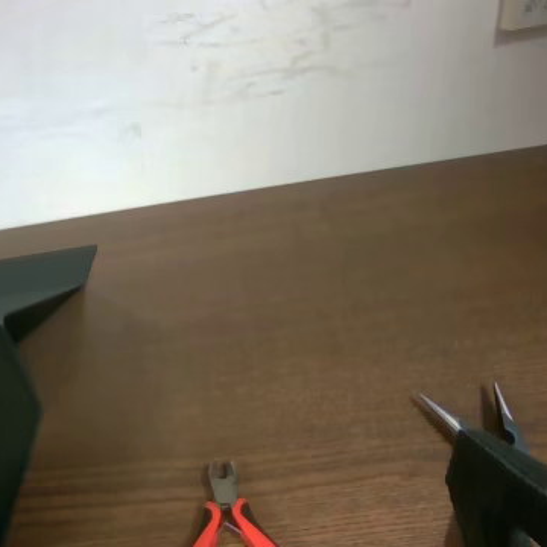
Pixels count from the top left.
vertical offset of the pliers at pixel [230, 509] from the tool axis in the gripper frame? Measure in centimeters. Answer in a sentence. The up/down offset of the pliers at pixel [230, 509] from the tool axis, in the gripper frame, is 15.6 cm down.
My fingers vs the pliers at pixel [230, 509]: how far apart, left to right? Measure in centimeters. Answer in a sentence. Measured sideways from the fingers, the position of the pliers at pixel [230, 509] is 1.0 cm right.
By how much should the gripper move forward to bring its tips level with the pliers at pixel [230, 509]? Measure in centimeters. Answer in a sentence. The pliers at pixel [230, 509] lies ahead of the gripper tips, along the gripper axis, by 11.6 cm.
